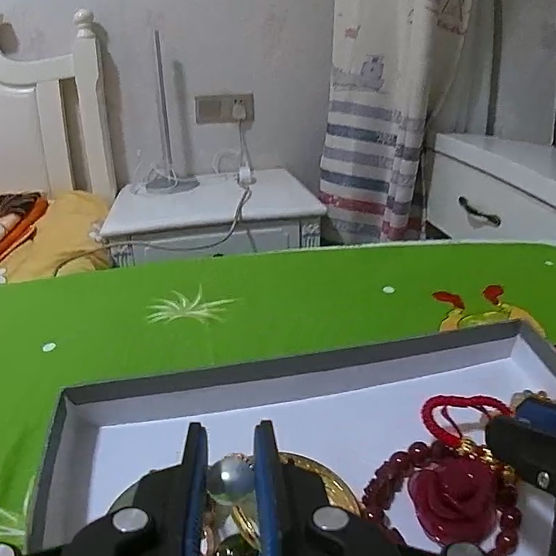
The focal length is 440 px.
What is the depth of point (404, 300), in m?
0.333
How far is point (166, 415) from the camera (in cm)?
23.2
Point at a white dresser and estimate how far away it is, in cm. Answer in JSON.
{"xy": [494, 188], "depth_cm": 62.0}
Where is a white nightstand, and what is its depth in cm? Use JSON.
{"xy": [148, 226], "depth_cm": 95.1}
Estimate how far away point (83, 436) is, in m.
0.221
